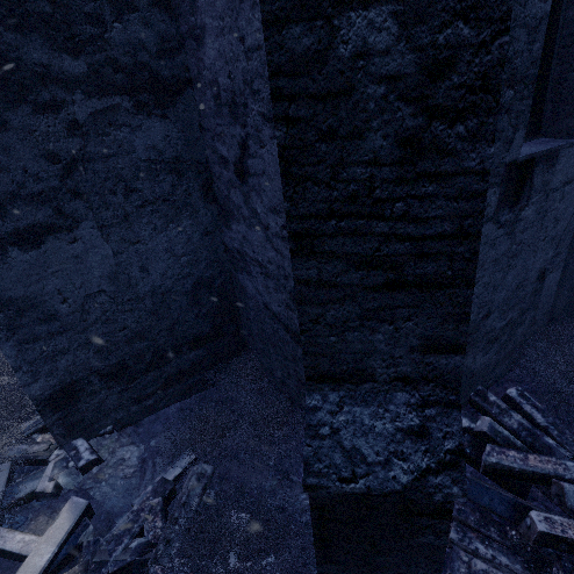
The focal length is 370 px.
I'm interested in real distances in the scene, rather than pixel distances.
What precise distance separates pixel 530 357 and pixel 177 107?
16.2 ft

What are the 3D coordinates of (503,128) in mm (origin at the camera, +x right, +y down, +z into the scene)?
(1683, -1224, 2887)

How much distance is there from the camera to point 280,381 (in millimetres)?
4490

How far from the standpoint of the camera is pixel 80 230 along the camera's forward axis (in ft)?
12.0

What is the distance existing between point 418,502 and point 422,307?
0.86 metres

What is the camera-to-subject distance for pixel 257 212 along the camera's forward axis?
3.49 m

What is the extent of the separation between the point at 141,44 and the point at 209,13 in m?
0.82

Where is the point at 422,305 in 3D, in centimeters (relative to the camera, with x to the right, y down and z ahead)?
(47, 7, 129)

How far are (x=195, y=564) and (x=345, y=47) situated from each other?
142 inches

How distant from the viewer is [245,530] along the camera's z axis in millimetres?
3077

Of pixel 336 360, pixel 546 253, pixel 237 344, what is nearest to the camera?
pixel 336 360

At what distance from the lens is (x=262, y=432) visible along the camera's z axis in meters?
3.94

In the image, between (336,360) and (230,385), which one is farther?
(230,385)

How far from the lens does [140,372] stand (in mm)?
4459

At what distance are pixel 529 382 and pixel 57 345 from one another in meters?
5.33

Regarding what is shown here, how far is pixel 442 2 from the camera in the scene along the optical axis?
932 mm

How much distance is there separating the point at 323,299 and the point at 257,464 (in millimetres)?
3260

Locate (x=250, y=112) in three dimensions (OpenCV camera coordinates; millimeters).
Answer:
(-286, -1378, 3000)

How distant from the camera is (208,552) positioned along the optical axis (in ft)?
9.62

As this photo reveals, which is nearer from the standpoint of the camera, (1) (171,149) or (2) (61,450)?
(1) (171,149)

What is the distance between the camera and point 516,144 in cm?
306

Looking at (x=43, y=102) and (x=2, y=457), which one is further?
(x=2, y=457)

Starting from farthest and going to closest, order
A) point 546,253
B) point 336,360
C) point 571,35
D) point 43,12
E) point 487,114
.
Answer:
point 546,253 > point 571,35 > point 43,12 > point 336,360 > point 487,114
